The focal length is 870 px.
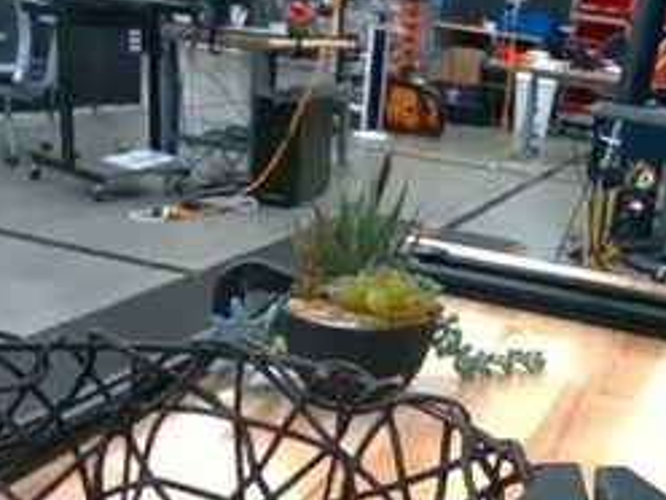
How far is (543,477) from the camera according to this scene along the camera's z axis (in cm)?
9.6

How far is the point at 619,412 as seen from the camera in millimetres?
516

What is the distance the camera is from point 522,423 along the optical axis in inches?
19.66

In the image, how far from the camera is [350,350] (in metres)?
0.537

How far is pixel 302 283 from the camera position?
58.0 cm

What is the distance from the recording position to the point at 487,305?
685 millimetres

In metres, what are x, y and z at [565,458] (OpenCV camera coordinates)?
(0.127, 0.114, 0.458)

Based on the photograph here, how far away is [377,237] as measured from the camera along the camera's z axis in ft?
1.905

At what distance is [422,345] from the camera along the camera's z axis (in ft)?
1.820

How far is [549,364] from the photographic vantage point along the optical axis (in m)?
0.579
